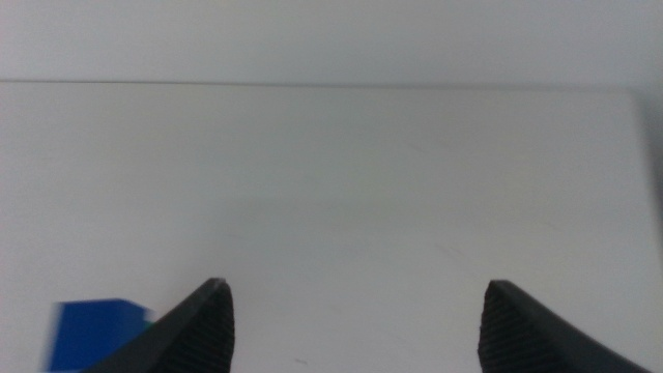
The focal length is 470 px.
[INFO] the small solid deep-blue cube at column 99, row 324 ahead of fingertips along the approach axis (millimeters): 198
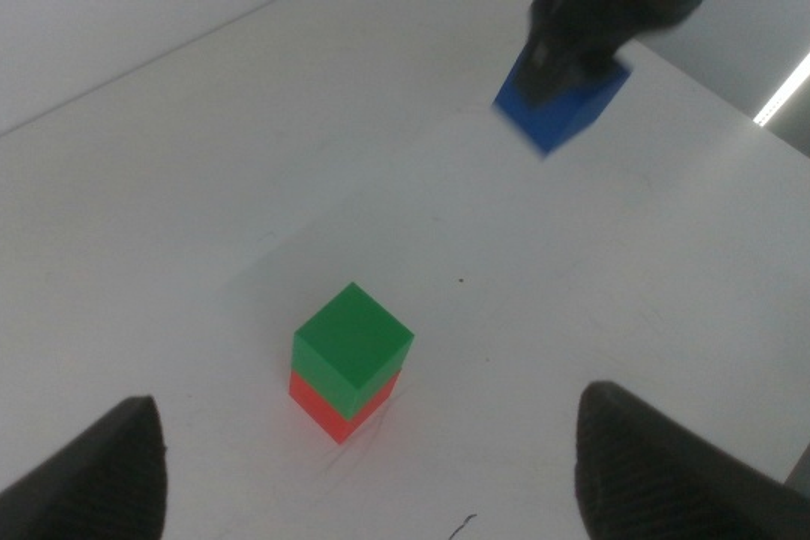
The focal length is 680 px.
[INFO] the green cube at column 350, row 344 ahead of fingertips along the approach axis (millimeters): 234
